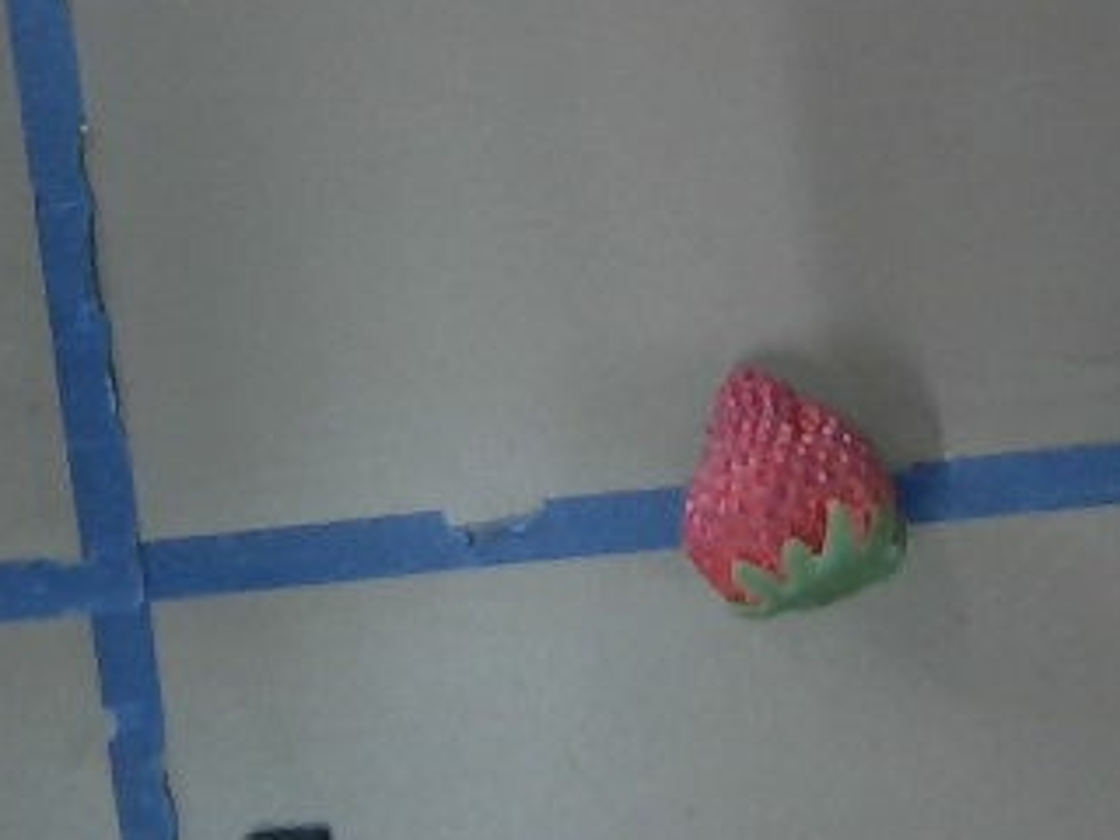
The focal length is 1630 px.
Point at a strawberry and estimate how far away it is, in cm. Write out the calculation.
Position in the image: (789, 495)
Edge pixels: (702, 463), (891, 569)
Span in the image = sqrt((891 - 702)^2 + (569 - 463)^2) = 217 px
Physical span: about 3.1 cm
Distance = focal length * physical span / span in the image = 1630 * 3.1 / 217 = 23.3 cm
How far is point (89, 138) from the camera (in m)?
0.255
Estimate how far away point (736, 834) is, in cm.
26.2
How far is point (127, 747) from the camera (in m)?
0.264
